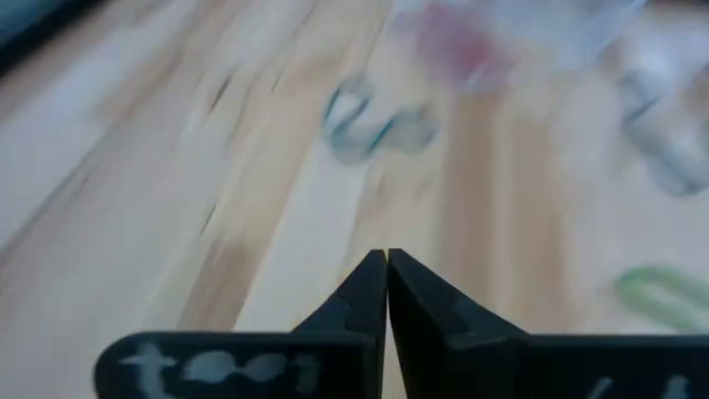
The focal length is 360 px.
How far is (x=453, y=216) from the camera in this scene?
23.2 centimetres

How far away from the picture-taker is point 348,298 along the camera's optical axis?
7.3cm

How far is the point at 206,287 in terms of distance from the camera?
19.0 centimetres

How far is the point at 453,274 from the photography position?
209mm

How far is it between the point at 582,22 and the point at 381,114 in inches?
11.67

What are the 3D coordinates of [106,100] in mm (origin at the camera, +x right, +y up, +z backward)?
(-182, 75, -258)

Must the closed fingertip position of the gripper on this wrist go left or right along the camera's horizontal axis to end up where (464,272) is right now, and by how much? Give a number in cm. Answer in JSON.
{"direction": "right", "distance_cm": 5.3}

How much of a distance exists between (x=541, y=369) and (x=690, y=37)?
0.556 metres

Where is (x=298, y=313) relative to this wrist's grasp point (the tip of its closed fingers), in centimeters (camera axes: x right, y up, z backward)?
(-4.1, -3.8, -7.7)

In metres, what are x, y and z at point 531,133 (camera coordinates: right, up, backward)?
(0.139, 0.056, -0.285)

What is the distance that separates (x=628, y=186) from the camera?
0.863 feet

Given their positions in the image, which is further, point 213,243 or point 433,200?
point 433,200

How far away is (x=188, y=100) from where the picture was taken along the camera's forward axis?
267mm

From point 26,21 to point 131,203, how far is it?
19.4cm

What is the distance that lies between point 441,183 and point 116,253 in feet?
0.658

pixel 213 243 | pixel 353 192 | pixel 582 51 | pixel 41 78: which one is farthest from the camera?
pixel 582 51

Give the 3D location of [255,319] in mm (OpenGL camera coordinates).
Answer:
(-52, -60, -183)

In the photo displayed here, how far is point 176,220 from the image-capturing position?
21.0cm

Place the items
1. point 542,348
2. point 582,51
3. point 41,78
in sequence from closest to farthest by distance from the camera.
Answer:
point 542,348, point 41,78, point 582,51

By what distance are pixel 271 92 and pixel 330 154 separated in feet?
0.256

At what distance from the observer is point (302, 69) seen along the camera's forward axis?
302 millimetres

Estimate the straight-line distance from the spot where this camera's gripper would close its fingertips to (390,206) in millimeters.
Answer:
123

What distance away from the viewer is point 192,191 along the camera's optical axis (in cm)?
22.2

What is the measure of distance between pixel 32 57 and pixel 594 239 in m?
0.431

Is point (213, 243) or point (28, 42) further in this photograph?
point (28, 42)

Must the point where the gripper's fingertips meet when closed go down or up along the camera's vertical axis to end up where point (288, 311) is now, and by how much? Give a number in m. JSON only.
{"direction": "down", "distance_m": 0.038}
